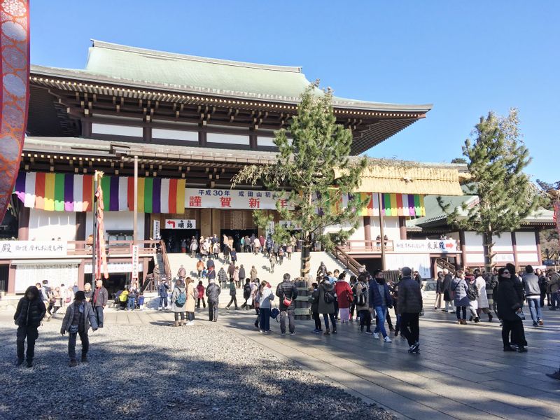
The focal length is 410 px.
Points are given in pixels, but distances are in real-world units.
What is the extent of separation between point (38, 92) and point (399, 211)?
21.6 m

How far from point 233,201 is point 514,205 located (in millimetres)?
14925

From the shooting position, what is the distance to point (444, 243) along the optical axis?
2508cm

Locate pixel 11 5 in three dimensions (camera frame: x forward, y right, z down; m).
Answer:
(3.61, -2.39, -1.82)

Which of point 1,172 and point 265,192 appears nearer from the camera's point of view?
point 1,172

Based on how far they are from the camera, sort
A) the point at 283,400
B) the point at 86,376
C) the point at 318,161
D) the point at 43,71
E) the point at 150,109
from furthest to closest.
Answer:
the point at 150,109 → the point at 43,71 → the point at 318,161 → the point at 86,376 → the point at 283,400

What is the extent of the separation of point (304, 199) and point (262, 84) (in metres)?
16.2

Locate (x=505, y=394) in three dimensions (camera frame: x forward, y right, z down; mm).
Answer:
(5125, 2847, 2334)

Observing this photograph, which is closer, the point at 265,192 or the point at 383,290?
the point at 383,290

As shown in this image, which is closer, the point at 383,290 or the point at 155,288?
the point at 383,290

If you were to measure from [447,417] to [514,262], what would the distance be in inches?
1056

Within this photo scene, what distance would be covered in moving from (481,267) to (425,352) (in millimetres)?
21675

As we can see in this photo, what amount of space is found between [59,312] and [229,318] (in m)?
7.48

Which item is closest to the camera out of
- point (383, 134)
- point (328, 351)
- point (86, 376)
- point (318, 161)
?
point (86, 376)

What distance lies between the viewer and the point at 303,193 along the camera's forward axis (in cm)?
1498

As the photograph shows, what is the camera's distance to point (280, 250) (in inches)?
863

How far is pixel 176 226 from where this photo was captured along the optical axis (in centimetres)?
2380

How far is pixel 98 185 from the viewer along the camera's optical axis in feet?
45.5

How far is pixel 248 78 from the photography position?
28781 millimetres

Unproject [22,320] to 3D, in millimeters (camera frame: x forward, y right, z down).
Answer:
(7477, -4761, 2035)

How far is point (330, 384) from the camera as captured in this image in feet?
18.9

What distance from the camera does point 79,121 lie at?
2205cm

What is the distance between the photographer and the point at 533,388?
534 centimetres
